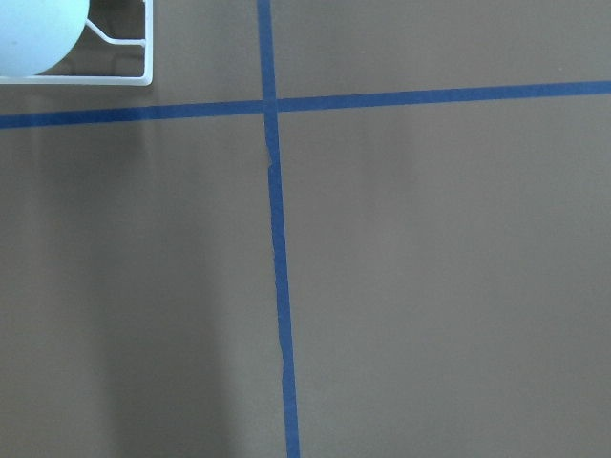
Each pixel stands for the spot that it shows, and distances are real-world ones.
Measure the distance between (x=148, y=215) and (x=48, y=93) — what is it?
4.48 inches

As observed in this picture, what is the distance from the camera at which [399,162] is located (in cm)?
33.4

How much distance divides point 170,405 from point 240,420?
0.173ft

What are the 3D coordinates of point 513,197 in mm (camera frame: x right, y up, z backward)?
(158, 23, -339)

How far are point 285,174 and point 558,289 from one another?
8.99 inches

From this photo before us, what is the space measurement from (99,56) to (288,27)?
0.457ft

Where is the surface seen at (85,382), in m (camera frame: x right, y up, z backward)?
(-0.163, -0.114, -0.325)

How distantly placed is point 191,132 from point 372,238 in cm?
15.6

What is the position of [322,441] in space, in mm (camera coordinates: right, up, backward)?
(12, -162, -335)

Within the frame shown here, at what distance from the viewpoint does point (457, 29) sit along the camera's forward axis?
334 millimetres

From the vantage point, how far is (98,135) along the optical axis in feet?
1.06

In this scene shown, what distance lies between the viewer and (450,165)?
13.21 inches

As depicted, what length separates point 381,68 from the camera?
332 mm

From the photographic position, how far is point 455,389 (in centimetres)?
33.9

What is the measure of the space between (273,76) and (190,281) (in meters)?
0.16

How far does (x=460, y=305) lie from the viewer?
338 mm

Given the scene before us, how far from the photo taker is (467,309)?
1.110 feet

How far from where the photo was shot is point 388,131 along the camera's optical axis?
0.33 m
